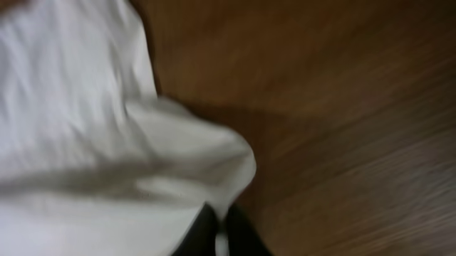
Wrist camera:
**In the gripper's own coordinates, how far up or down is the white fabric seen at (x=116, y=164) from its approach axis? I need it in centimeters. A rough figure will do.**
The gripper should go 2 centimeters down.

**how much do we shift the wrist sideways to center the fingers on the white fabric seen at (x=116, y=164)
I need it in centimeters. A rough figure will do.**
Something like 8 centimeters left.

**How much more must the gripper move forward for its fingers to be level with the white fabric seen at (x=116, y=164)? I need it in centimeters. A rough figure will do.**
6 centimeters ahead.

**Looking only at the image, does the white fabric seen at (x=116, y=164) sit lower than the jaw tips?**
No.

